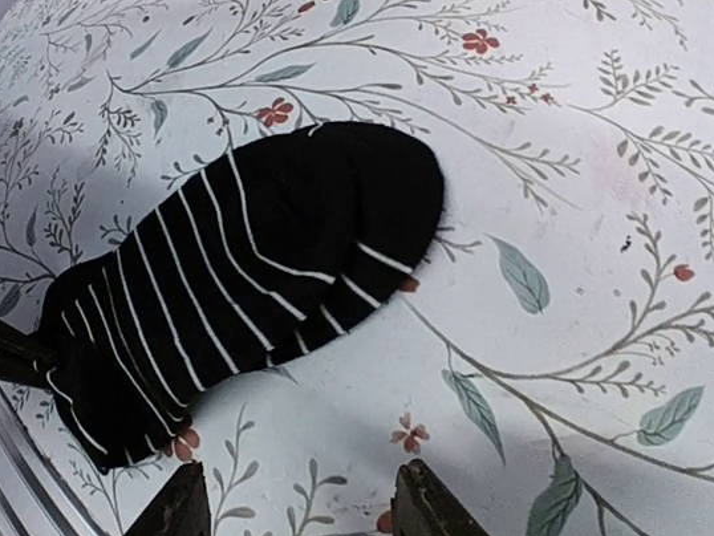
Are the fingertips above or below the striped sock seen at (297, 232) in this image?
The fingertips appear below the striped sock seen at (297, 232) in the image.
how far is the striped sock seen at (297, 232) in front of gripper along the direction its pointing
About 0.073 meters along the axis.
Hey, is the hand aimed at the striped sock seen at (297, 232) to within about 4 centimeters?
Yes.
